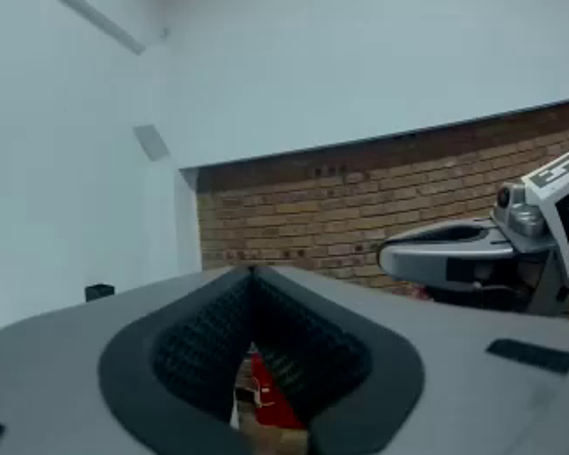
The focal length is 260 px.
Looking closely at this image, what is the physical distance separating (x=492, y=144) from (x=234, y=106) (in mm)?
1516

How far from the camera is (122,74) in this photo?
1.134 meters

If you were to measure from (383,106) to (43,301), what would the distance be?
5.759 ft

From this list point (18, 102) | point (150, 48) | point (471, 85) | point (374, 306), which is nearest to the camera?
point (374, 306)

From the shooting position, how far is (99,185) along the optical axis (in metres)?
1.083

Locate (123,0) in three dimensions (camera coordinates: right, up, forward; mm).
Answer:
(-923, 1238, 966)

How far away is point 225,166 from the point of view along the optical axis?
1.590 metres

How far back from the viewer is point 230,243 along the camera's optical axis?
5.419ft

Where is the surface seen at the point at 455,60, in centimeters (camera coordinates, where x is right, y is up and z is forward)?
(96.0, 81.3, 112.0)

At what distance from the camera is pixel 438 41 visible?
1.114m

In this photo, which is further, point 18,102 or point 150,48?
point 150,48

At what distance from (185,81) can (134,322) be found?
67.21 inches

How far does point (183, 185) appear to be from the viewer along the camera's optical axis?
5.068ft

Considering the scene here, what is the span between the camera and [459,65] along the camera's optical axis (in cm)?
112.1

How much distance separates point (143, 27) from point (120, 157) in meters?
0.860

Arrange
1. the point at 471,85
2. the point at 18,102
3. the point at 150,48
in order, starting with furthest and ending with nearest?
the point at 150,48, the point at 471,85, the point at 18,102

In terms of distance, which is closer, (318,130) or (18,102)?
(18,102)

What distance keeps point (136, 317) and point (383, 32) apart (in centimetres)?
163.0

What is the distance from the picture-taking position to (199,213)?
1.666 meters

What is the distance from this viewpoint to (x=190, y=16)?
133.6 centimetres

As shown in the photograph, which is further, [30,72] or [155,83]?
[155,83]

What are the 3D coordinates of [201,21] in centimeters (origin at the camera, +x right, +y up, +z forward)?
(-54.1, 132.6, 132.7)

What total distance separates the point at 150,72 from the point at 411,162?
1618 mm
